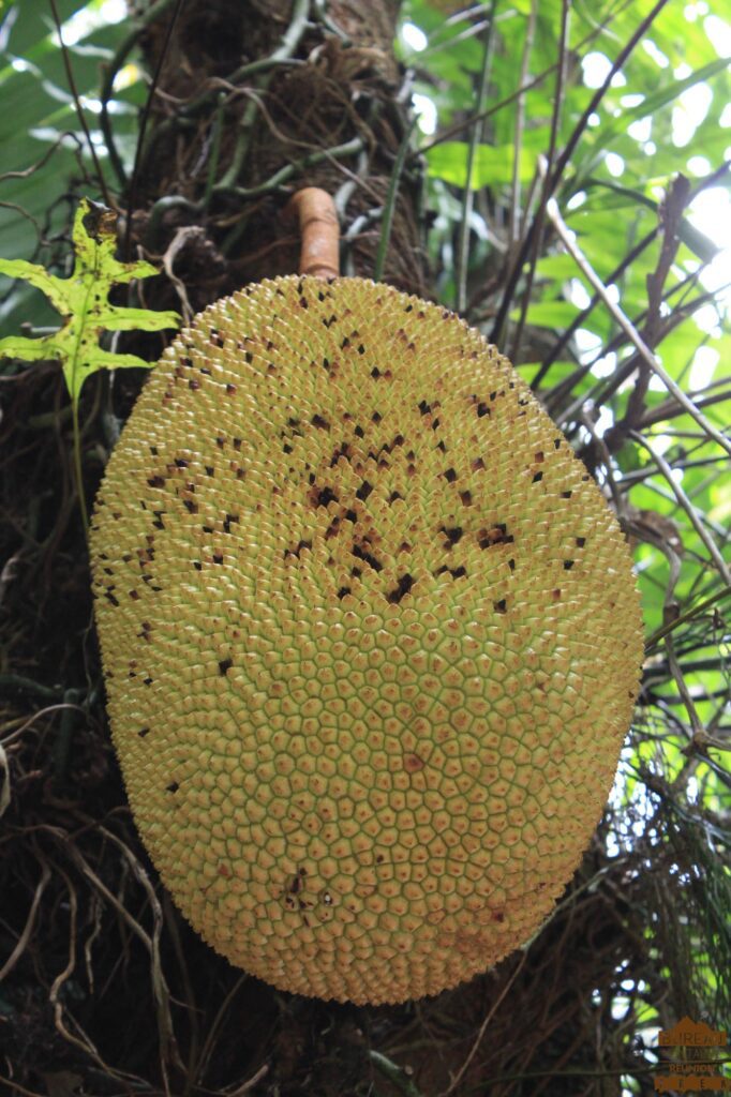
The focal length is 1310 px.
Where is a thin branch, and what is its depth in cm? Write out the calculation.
Location: (391, 203)
Edge pixels: (374, 281), (412, 119)
Span in the image = √((412 − 374)² + (281 − 119)²) = 166 px
Physical span ≈ 11.7 cm
Distance from the camera = focal length × physical span / span in the image = 1310 × 11.7 / 166 = 92.3 cm
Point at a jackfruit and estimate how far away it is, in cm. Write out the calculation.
Location: (360, 639)
Edge pixels: (311, 282), (404, 995)
Span in the image = √((404 − 311)² + (995 − 282)²) = 719 px
Physical span ≈ 36.2 cm
Distance from the camera = focal length × physical span / span in the image = 1310 × 36.2 / 719 = 66.0 cm
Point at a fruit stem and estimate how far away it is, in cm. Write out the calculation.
Location: (316, 231)
Edge pixels: (308, 186), (325, 277)
Span in the image = √((325 − 308)² + (277 − 186)²) = 93 px
Physical span ≈ 6.3 cm
Distance from the camera = focal length × physical span / span in the image = 1310 × 6.3 / 93 = 88.7 cm
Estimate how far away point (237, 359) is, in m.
0.763
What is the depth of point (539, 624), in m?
0.660
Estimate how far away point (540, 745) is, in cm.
64.1
